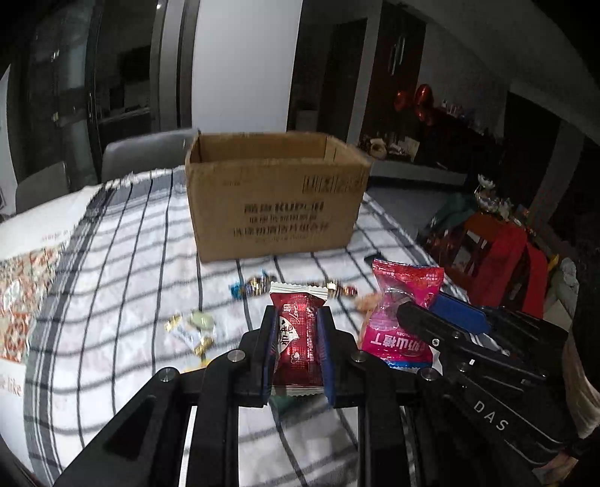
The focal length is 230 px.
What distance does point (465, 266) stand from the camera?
1.705ft

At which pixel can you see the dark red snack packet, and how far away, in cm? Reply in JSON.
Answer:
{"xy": [298, 337], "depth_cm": 11.2}

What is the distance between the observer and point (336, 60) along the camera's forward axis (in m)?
2.304

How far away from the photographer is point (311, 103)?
9.901 ft

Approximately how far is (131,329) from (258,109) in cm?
136.5

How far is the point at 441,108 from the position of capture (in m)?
2.092

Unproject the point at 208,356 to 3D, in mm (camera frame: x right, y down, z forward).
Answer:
(-95, 108, 215)

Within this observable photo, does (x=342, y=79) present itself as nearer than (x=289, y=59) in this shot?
No

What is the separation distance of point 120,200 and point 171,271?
0.336 meters

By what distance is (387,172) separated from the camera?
2243mm

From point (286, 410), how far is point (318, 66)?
3.862m

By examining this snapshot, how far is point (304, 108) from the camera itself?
10.031ft

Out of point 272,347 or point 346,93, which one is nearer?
point 272,347

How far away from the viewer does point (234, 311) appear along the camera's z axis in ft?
0.872

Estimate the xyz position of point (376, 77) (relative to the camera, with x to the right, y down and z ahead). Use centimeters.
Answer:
(83.9, -188.9, 180.5)

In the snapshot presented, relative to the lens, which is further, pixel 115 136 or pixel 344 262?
pixel 115 136

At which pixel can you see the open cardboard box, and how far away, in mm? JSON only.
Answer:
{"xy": [273, 195], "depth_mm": 268}

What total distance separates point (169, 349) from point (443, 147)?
134.54 inches

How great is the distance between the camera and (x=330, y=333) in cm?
9.3
